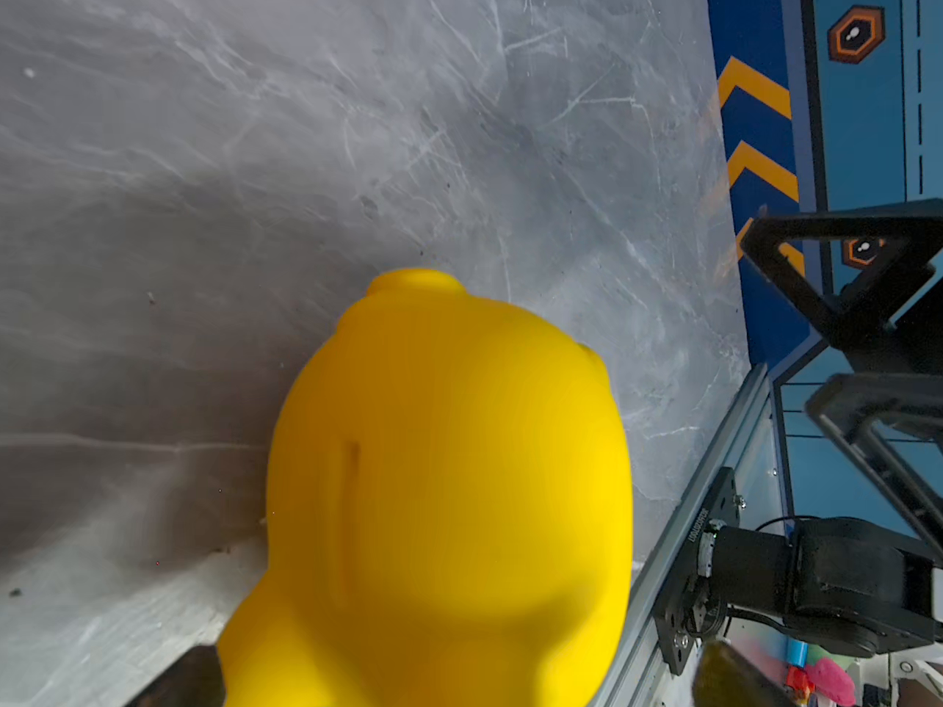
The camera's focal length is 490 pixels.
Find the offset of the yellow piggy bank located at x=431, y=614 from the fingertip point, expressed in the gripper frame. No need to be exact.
Left by 1cm, then up by 1cm, then forward by 0cm
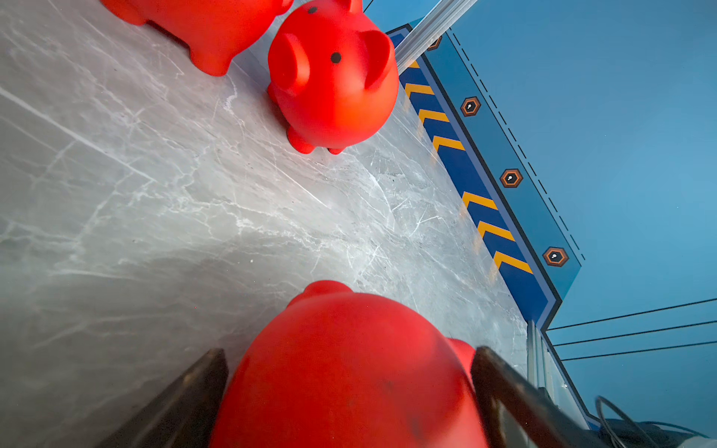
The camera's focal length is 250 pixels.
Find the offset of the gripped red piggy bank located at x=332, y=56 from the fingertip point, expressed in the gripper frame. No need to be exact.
Left by 1cm, then up by 10cm, then forward by 13cm
